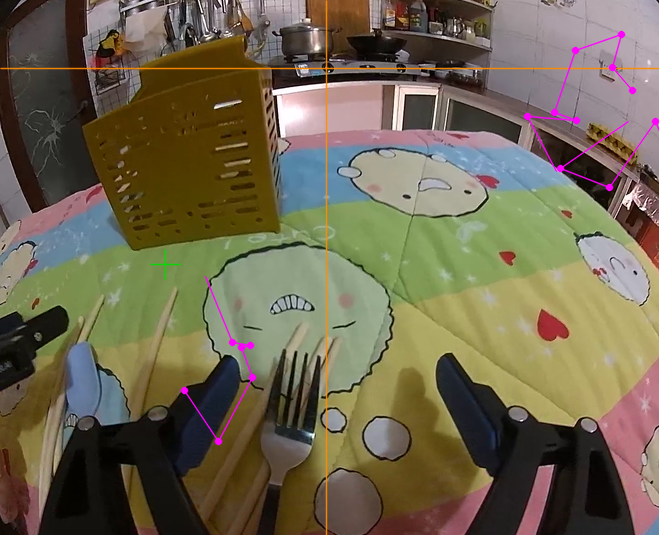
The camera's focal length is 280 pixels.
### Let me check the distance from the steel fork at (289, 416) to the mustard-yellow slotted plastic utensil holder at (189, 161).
18.1 cm

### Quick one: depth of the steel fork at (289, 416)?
11.6 cm

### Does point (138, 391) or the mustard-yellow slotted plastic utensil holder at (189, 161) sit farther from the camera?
The mustard-yellow slotted plastic utensil holder at (189, 161)

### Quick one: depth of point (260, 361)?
14.1 cm

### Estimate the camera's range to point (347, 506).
8.7 cm

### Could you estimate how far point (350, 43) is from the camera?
116.1 cm

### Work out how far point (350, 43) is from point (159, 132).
151.8 cm

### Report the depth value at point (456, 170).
28.4 cm

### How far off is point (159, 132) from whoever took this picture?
15.8 cm

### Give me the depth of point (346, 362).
14.1 cm

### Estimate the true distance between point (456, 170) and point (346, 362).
25.5 cm

